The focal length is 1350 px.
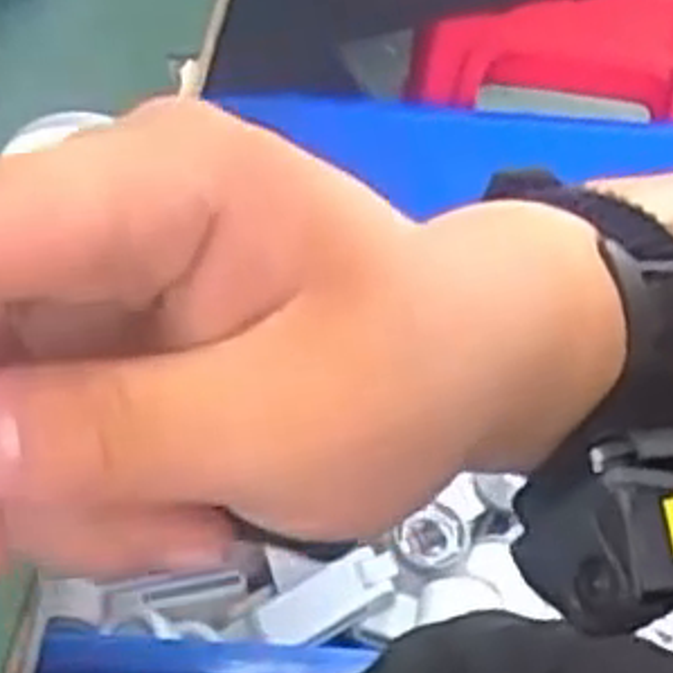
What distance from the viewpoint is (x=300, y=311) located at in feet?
0.749

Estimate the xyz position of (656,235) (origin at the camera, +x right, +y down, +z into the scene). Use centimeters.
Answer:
(7.3, -2.3, 30.9)

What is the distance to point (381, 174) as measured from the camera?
42.64 inches

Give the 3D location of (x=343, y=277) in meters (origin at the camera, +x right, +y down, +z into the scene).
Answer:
(0.001, -0.010, 0.231)

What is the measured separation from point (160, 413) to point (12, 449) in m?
0.024

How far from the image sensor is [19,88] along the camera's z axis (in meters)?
0.545

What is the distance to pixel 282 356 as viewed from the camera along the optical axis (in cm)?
22.6

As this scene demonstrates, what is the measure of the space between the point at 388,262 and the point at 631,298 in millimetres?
79

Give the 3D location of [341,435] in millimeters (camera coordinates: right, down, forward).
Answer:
(1, 16, 226)

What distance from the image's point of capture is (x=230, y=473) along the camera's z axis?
0.732 feet

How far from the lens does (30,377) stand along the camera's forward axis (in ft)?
0.725

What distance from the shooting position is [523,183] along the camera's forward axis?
32.9 cm

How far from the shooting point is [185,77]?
0.539 m

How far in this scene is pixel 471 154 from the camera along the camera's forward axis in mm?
1110
